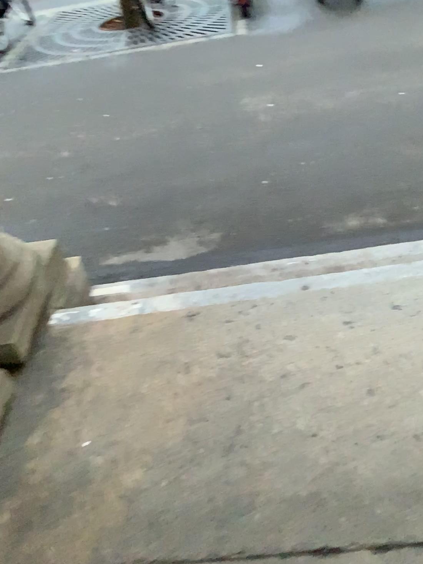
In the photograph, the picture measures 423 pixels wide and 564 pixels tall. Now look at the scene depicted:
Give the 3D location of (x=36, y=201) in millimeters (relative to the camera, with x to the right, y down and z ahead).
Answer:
(-939, -434, 3276)

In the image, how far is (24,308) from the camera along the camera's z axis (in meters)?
2.07

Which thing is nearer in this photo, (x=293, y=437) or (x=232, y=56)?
(x=293, y=437)

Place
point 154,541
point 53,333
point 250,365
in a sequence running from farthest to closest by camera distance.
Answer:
point 53,333
point 250,365
point 154,541

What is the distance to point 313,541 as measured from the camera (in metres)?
1.31

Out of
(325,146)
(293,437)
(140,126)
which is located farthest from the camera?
(140,126)

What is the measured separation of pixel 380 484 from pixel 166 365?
0.71 metres

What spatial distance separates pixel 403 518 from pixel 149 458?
2.05ft

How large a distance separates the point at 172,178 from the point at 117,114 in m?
1.16

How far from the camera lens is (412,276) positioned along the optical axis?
1937 millimetres

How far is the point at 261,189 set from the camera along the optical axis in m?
2.98

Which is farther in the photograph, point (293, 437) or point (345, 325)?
point (345, 325)

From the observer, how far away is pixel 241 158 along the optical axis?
3.31 meters

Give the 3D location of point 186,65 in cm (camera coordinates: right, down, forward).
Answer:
(-20, -170, 478)

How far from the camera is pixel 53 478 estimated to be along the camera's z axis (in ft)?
5.15

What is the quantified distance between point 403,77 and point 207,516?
3.30m

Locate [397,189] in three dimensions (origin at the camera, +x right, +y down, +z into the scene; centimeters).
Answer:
(84, -42, 276)

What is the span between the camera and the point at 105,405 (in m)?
1.74

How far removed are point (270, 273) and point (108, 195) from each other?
127 cm

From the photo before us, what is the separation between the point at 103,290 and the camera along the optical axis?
2.46 metres

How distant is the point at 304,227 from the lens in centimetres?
263

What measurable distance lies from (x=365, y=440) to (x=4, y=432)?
985mm
